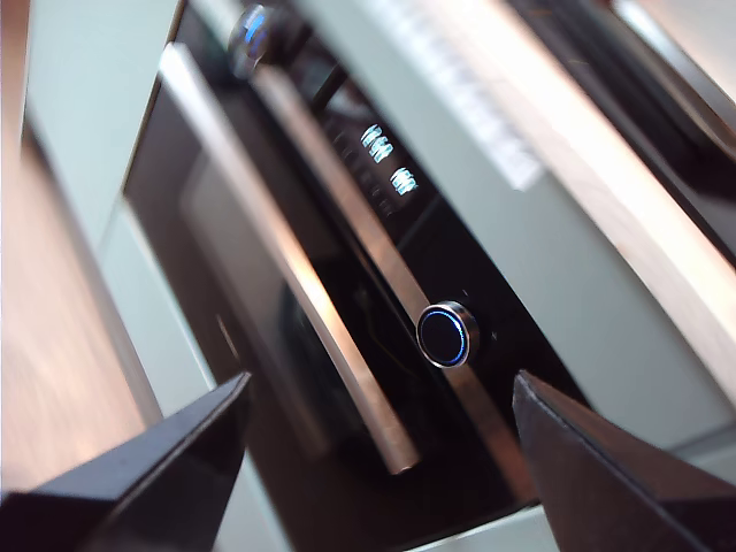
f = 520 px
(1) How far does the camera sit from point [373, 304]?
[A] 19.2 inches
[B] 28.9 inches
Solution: A
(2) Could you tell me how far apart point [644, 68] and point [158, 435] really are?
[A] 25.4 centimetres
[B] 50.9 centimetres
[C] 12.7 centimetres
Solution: B
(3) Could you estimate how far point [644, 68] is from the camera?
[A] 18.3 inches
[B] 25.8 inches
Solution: A
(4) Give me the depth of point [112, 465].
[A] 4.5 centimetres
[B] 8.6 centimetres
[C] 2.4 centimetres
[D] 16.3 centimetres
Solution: B
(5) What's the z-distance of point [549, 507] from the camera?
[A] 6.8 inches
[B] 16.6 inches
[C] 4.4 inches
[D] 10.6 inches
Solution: C
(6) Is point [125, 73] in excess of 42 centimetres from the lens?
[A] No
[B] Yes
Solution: B
